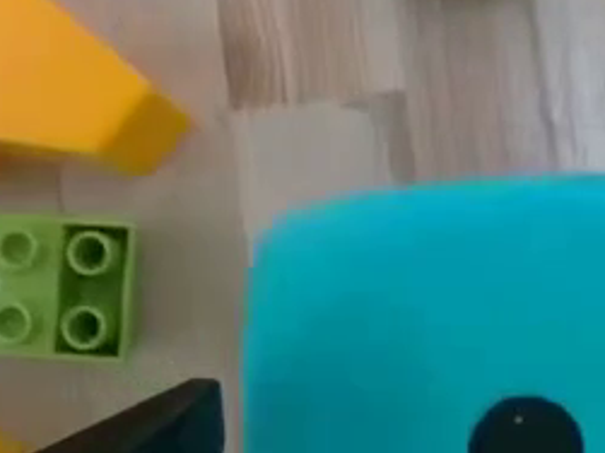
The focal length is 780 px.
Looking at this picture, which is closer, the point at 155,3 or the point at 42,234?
the point at 42,234

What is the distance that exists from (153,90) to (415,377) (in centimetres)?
9.8

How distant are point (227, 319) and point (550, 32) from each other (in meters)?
0.108

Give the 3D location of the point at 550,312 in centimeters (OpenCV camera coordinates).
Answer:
(3.3, 1.1, 10.1)

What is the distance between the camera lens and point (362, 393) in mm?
102

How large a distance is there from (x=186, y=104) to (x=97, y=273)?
0.163 ft

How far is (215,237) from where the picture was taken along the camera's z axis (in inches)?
7.87

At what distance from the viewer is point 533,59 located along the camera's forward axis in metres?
0.193

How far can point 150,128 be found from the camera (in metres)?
0.186

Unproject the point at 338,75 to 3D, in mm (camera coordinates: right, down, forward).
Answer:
(10, -37, 199)

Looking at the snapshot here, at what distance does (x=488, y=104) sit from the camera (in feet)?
0.636

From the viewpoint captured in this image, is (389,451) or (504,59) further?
(504,59)

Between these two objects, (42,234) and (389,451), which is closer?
(389,451)

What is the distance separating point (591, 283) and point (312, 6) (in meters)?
0.124

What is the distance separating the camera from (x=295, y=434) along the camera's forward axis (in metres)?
0.103

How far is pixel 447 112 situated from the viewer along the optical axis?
0.195 meters

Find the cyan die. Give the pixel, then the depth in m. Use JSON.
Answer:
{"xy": [504, 434], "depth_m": 0.100}

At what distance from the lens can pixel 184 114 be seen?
0.197 m
